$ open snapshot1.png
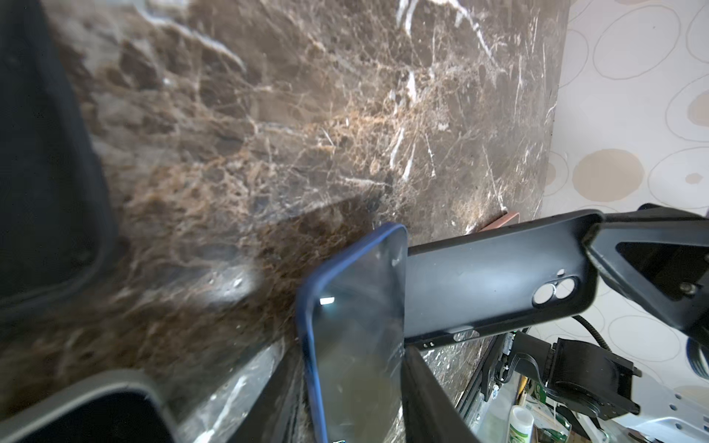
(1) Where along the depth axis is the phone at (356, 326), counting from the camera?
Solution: The phone at (356, 326) sits 4.4 in from the camera.
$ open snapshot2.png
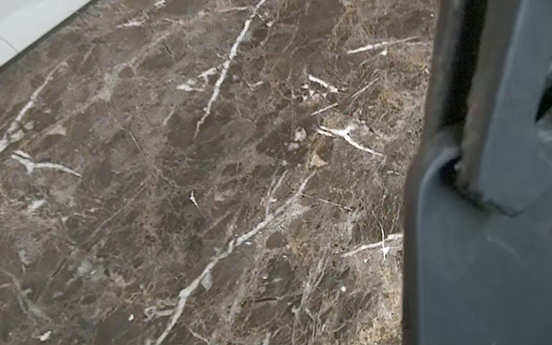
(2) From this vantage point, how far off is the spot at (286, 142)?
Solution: Measured from the camera, the spot at (286, 142) is 17.2 in away.
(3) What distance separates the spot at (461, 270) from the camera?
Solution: The estimated depth of the spot at (461, 270) from the camera is 3.3 in.
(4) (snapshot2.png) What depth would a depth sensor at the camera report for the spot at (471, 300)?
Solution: Relative to the camera, the spot at (471, 300) sits at a depth of 3.3 in.
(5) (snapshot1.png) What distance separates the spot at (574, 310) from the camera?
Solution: Looking through the camera, the spot at (574, 310) is about 7.2 in away.
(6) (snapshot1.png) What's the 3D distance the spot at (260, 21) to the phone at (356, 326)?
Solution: The distance separating the spot at (260, 21) and the phone at (356, 326) is roughly 4.5 in.
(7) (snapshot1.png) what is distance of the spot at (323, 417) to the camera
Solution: The spot at (323, 417) lies at roughly 4.3 in from the camera.
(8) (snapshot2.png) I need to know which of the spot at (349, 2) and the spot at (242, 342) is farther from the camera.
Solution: Between the spot at (349, 2) and the spot at (242, 342), the more distant from the lens is the spot at (349, 2).
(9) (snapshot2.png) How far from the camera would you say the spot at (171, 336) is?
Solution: From the lens, the spot at (171, 336) is about 13.6 in away.
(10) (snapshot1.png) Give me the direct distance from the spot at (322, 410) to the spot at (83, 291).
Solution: The estimated distance from the spot at (83, 291) to the spot at (322, 410) is 3.7 in.
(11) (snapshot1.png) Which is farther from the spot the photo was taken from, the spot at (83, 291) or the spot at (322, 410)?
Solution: Checking the spot at (83, 291) against the spot at (322, 410), the farther from the camera turns out to be the spot at (322, 410).
